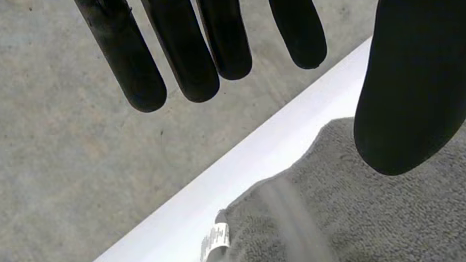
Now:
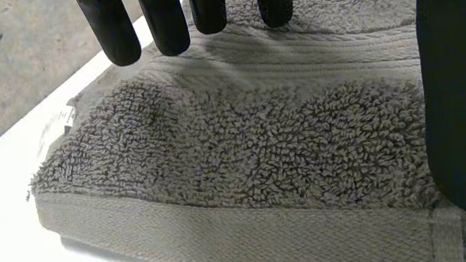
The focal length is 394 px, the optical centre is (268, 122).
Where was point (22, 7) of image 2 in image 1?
[180, 110]
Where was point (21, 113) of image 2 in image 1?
[168, 196]
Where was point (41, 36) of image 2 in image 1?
[191, 133]
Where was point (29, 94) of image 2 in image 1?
[176, 180]
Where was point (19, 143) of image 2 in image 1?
[170, 230]
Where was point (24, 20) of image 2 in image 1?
[180, 120]
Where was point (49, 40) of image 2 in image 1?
[196, 136]
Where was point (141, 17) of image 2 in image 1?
[271, 117]
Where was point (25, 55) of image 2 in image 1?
[177, 148]
